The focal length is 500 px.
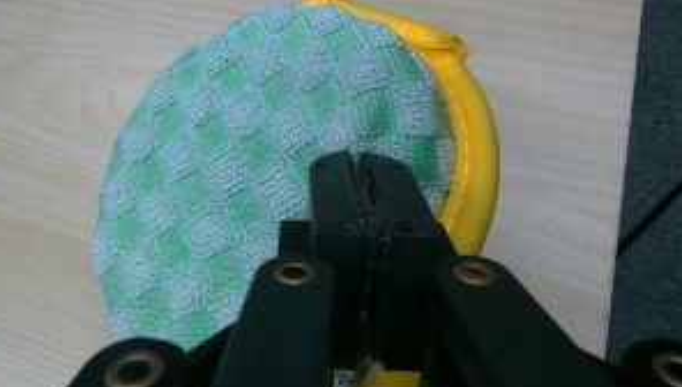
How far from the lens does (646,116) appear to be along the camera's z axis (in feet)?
2.883

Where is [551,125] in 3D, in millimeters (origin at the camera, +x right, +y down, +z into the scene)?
(79, -26, 193)

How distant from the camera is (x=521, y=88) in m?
0.199

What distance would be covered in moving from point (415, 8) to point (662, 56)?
0.897 m

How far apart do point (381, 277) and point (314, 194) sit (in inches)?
0.79

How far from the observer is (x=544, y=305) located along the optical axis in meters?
0.172

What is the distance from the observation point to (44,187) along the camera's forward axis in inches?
8.05

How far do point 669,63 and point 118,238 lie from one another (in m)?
1.029

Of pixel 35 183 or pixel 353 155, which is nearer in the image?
pixel 353 155

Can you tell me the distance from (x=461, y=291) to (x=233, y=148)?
0.083 metres

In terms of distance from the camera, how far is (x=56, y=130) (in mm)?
214

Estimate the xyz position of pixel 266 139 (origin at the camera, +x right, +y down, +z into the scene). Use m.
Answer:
(-0.020, -0.014, 0.130)

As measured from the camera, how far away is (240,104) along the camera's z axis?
13.8cm

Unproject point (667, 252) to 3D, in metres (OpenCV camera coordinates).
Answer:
(0.499, 0.089, 0.805)

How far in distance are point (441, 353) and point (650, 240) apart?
0.876 m

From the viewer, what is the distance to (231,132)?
0.136 meters

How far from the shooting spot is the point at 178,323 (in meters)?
0.125

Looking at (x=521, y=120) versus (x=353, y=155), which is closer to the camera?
(x=353, y=155)

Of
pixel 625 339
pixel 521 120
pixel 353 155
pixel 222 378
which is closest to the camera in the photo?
pixel 222 378

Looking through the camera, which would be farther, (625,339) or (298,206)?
(625,339)

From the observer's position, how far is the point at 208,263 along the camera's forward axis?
126 millimetres

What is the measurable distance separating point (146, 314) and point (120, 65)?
0.138 meters

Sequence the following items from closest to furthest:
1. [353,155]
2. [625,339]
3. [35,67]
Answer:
[353,155] → [35,67] → [625,339]
